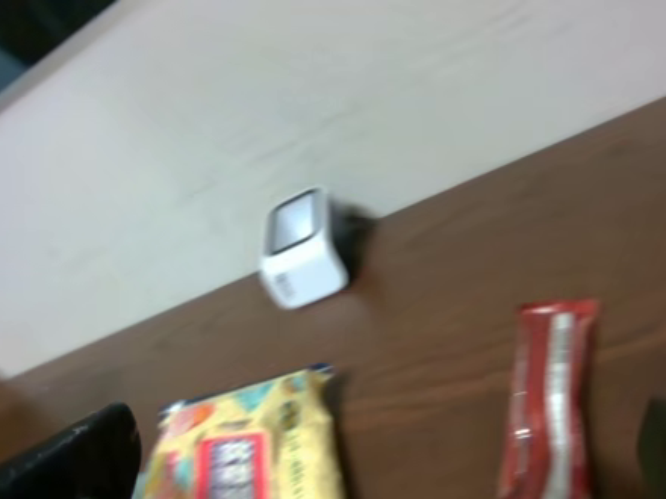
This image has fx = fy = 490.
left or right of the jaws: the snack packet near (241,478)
Left.
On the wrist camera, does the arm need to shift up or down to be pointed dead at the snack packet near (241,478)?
Down.
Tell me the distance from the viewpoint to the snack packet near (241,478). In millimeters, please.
About 301 millimeters.
